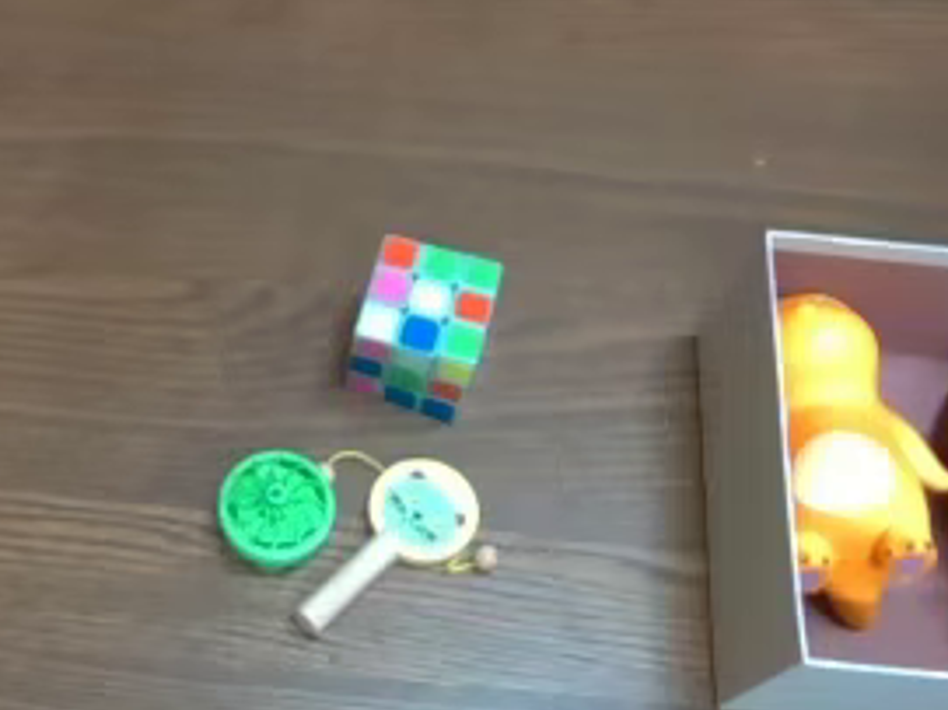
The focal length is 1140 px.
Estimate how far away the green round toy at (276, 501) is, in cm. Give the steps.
Physical span ≈ 5.2 cm
Edges: (276, 452), (276, 568)
Span in pixels = 568 − 452 = 116 px
Distance = focal length × physical span / span in pixels = 1140 × 5.2 / 116 = 51.1 cm
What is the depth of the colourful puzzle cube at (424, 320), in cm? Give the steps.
Physical span ≈ 7.4 cm
Edges: (397, 402), (448, 250)
Span in pixels = √((448 − 397)² + (402 − 250)²) = 160 px
Distance = focal length × physical span / span in pixels = 1140 × 7.4 / 160 = 52.7 cm
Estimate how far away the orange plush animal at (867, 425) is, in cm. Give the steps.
Physical span ≈ 12.3 cm
Edges: (857, 314), (882, 590)
Span in pixels = √((882 − 857)² + (590 − 314)²) = 277 px
Distance = focal length × physical span / span in pixels = 1140 × 12.3 / 277 = 50.6 cm
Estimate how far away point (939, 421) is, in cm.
55.8
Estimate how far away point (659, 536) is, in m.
0.530
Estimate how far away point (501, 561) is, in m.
0.522
